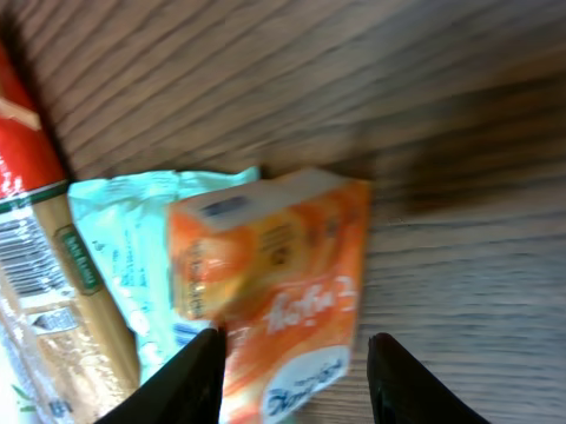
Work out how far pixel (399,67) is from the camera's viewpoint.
I'd say 10.4 centimeters.
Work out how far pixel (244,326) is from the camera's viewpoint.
I'd say 9.1 centimeters.
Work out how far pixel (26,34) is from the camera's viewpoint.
I'd say 15.9 centimeters.
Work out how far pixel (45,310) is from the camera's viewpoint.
I'd say 17.6 centimeters.
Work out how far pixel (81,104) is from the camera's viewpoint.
I'd say 16.0 centimeters.
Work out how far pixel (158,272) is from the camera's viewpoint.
I'd say 13.4 centimeters.
